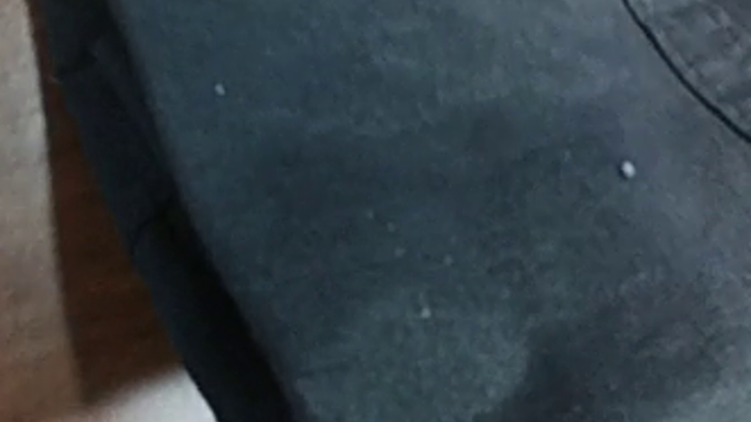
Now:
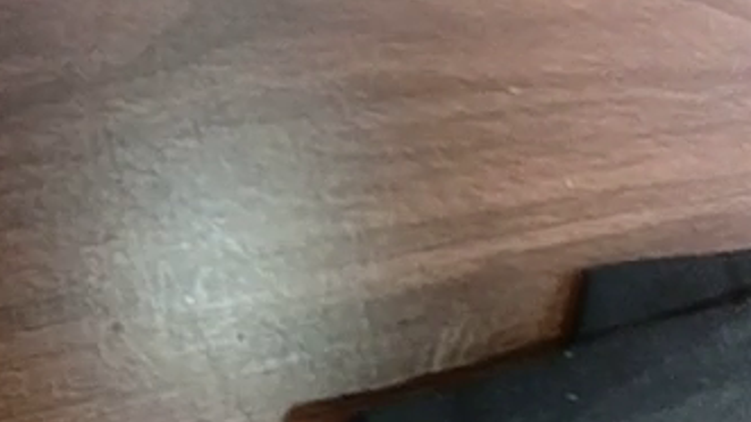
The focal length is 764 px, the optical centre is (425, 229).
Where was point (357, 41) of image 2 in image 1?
out of view
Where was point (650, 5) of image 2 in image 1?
out of view
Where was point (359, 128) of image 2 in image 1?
out of view
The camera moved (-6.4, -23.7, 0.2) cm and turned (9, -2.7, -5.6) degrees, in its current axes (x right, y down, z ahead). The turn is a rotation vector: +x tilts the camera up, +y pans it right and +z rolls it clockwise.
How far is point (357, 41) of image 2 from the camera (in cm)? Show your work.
In image 1: out of view, so can't triangulate
Estimated depth ≈ 17.3 cm
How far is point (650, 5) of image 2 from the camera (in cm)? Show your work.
In image 1: out of view, so can't triangulate
Estimated depth ≈ 22.3 cm
